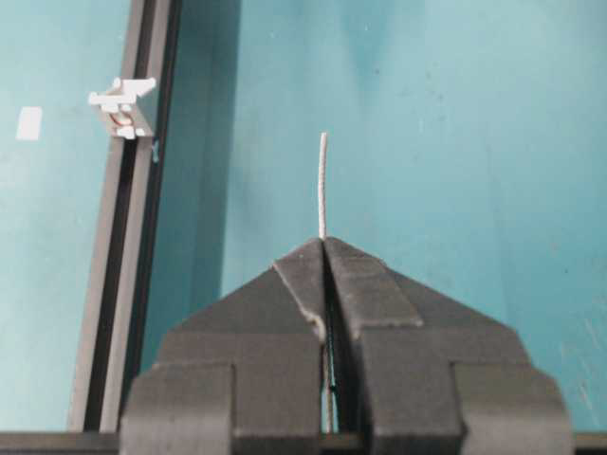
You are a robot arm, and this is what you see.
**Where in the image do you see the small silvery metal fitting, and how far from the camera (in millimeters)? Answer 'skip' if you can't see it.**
(126, 105), 251 millimetres

